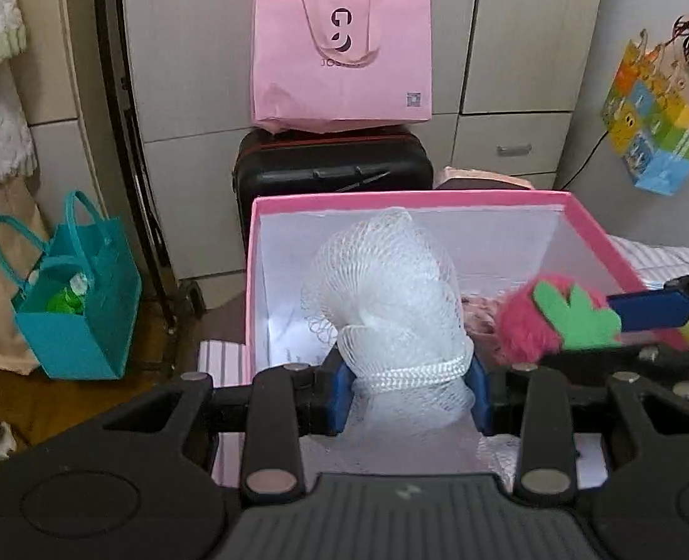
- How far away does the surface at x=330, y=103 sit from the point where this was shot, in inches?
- 30.2in
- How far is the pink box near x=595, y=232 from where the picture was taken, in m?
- 0.259m
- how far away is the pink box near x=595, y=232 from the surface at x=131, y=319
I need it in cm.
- 92.8cm
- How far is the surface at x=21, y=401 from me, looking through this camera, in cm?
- 96.0cm
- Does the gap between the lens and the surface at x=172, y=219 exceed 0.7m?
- yes
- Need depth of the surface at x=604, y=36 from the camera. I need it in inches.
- 35.9in
